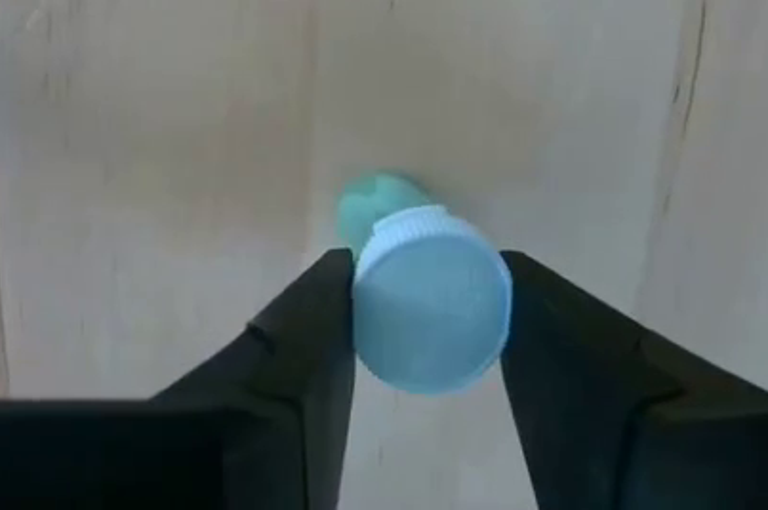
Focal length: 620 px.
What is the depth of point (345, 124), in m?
0.154
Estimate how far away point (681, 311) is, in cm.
17.1
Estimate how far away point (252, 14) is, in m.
0.147
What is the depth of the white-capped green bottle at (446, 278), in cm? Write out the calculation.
Real size ≈ 2.3 cm
Edge pixels: (352, 291), (507, 270)
Size in the image = √((507 − 352)² + (291 − 270)²) = 156 px
Depth = focal length × real size ÷ size in the image = 620 × 2.3 ÷ 156 = 9.1 cm
